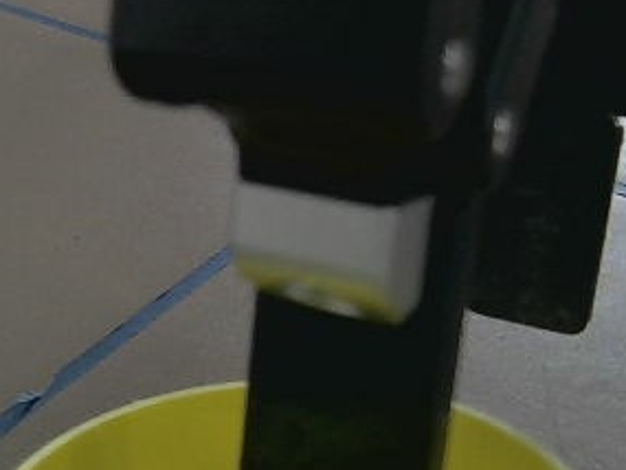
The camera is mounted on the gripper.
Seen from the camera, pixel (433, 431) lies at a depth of 5.0 inches.
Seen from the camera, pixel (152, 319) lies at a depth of 17.7 inches.
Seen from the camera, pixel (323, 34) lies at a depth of 3.5 inches.
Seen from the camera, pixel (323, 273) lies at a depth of 4.3 inches.
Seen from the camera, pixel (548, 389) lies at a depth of 16.0 inches.
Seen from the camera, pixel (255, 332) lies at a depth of 5.1 inches.
